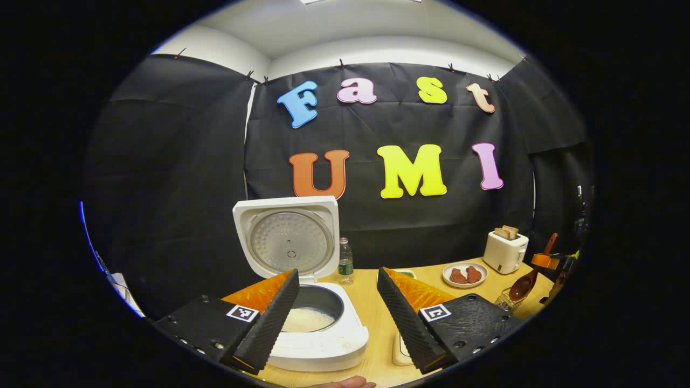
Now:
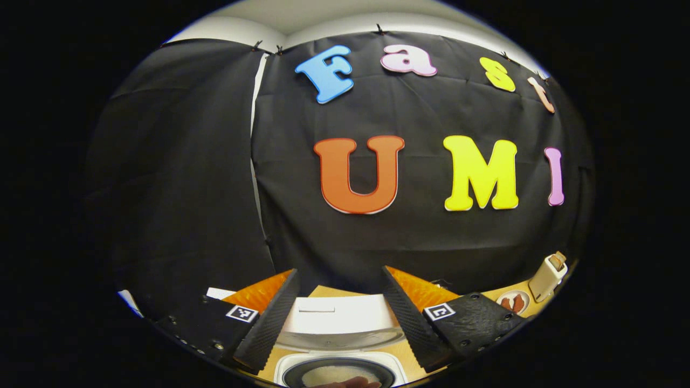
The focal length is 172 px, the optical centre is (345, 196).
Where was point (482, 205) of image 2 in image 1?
[411, 193]
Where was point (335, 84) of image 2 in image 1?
[304, 114]
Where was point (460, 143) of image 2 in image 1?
[389, 151]
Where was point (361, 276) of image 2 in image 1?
hidden
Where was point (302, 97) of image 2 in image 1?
[281, 122]
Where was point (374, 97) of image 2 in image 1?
[330, 123]
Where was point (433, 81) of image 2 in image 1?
[372, 107]
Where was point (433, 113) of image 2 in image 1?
[372, 132]
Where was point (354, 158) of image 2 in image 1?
[316, 165]
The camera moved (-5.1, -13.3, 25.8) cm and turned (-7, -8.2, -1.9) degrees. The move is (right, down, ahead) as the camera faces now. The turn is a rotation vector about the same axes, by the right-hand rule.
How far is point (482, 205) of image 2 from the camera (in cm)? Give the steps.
Match in image 1: (411, 193)
Lens distortion: too large to triangulate
Depth by eye ≈ 48.0 cm
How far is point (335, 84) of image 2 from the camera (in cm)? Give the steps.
Match in image 1: (304, 114)
Lens distortion: too large to triangulate
Depth by eye ≈ 56.5 cm
